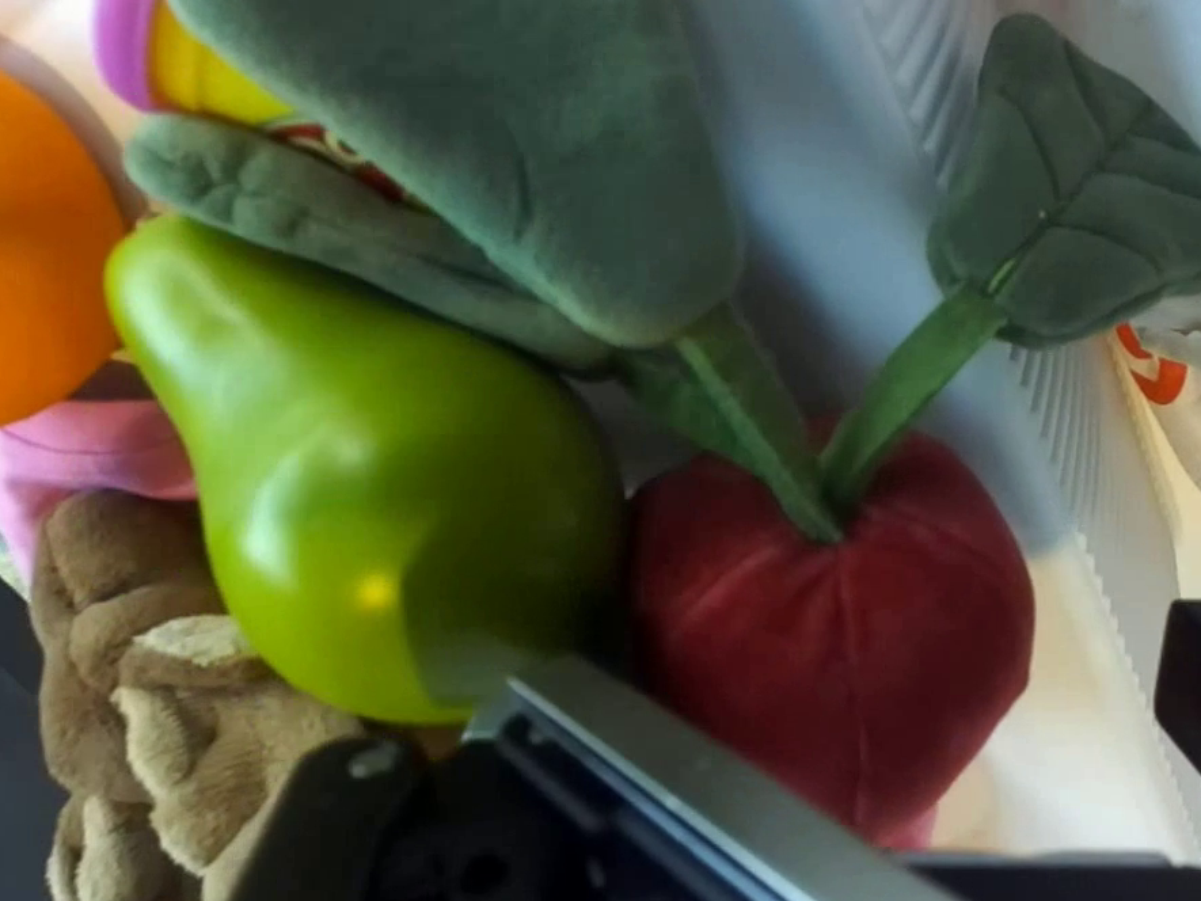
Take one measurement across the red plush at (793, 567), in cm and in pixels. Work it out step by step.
Actual span ≈ 6.4 cm
Edge pixels: (661, 478), (1007, 712)
Span in pixels = sqrt((1007 - 661)^2 + (712 - 478)^2) = 418 px
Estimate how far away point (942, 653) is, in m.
0.140
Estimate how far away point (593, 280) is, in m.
0.127
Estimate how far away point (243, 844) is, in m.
0.174
